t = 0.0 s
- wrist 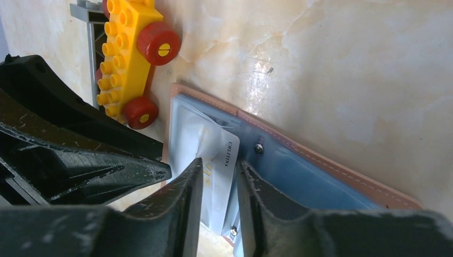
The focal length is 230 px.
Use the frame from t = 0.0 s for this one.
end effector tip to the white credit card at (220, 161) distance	3 millimetres
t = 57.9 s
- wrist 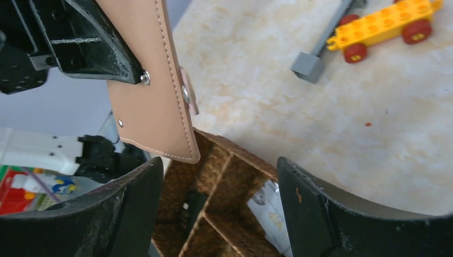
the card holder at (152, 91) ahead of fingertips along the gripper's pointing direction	21 millimetres
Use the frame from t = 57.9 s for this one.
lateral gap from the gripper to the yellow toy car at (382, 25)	right: 193 millimetres
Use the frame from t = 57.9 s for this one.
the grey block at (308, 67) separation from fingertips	234 millimetres
